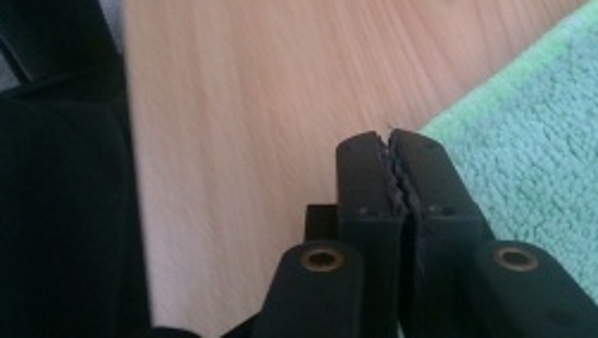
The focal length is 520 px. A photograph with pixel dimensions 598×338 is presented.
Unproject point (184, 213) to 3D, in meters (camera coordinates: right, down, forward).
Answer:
(-0.030, 0.012, 0.141)

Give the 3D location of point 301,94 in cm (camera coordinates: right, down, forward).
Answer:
(0.1, -2.2, 14.9)

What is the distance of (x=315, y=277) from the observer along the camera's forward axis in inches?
2.65

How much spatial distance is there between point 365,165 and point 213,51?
8.5 centimetres

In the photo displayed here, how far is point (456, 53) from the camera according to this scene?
0.147 meters

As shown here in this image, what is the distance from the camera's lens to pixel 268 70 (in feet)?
0.504

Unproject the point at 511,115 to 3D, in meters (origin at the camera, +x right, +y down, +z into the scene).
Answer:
(0.059, -0.015, 0.138)

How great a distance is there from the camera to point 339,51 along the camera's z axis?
0.153 m

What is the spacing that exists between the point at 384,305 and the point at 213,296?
2.57 inches

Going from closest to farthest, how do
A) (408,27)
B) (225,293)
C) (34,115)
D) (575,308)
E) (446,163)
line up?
(575,308) → (446,163) → (225,293) → (408,27) → (34,115)

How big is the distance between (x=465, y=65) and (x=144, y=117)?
0.094 m

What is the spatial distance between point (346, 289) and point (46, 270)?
0.416 ft

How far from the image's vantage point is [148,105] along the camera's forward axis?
155 mm

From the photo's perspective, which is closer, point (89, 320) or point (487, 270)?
point (487, 270)

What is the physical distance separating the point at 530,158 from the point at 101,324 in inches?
5.16

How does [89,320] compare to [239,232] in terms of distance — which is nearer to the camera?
[239,232]

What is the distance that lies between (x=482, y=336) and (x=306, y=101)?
0.095 metres

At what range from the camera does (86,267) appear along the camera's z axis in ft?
0.540

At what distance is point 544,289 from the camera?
0.205ft

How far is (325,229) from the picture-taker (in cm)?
8.6

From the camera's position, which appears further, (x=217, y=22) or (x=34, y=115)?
(x=34, y=115)

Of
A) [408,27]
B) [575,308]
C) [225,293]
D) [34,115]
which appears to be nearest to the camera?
[575,308]

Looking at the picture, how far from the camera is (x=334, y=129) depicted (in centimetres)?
14.4
